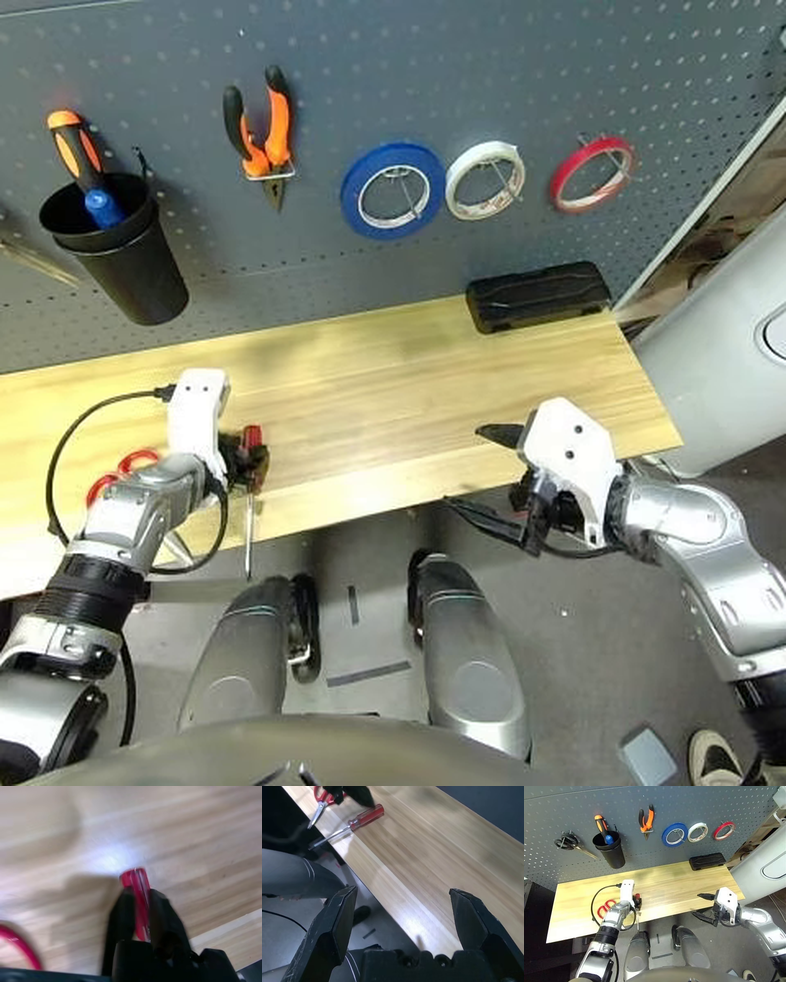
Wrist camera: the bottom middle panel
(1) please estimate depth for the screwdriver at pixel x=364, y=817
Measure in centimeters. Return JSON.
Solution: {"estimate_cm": 34.9}
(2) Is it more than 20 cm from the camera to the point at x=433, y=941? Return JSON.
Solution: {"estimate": true}
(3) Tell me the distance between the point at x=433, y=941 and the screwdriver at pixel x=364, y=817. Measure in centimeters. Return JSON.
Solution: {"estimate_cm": 28.0}
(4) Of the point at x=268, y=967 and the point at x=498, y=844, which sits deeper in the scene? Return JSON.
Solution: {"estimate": "point at x=268, y=967"}
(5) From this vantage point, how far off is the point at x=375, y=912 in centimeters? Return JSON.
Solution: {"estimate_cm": 88.2}
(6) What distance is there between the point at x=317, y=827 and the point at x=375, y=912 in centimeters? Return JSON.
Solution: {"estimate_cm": 59.6}
